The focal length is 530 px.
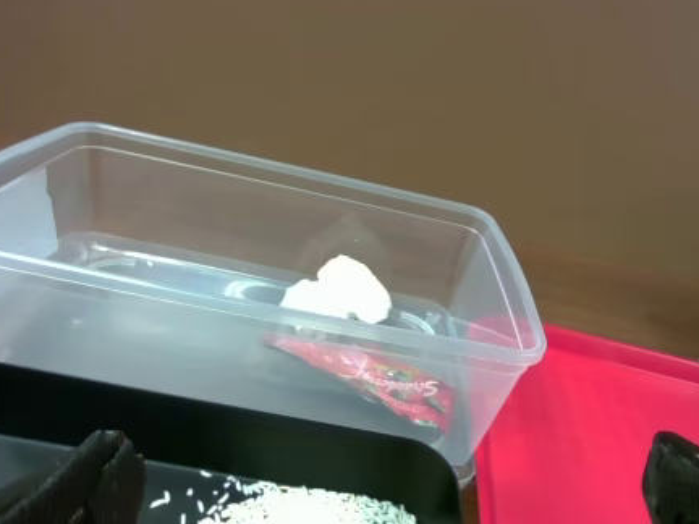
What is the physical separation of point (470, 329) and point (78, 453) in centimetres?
31.4

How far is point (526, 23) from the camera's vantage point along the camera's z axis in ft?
1.676

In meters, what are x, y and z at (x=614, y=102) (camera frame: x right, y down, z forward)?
(0.284, -0.171, 0.542)

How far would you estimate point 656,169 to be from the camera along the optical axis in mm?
574

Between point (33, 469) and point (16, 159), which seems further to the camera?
point (16, 159)

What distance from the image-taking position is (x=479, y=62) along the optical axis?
0.532 meters

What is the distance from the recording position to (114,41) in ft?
1.800

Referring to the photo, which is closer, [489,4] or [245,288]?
[245,288]

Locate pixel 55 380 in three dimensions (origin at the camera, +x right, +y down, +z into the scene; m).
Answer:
(-0.142, 0.058, 0.266)

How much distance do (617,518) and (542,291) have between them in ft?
0.892

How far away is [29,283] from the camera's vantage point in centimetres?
24.5

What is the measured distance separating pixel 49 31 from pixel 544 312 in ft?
1.845

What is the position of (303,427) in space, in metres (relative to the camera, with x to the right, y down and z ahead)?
(-0.023, 0.084, 0.268)

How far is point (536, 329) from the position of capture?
268 millimetres

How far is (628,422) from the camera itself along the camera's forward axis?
1.224 feet

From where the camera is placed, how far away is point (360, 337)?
0.805 feet

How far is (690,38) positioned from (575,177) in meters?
0.175

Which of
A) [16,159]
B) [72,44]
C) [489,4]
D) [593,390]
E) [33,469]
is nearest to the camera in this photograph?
[33,469]

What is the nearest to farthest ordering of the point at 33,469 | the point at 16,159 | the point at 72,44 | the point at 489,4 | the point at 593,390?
the point at 33,469 < the point at 16,159 < the point at 593,390 < the point at 489,4 < the point at 72,44

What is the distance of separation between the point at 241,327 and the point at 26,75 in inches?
18.85

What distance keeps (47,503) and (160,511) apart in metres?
0.208

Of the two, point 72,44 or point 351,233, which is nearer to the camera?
point 351,233

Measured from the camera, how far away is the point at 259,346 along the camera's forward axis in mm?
260
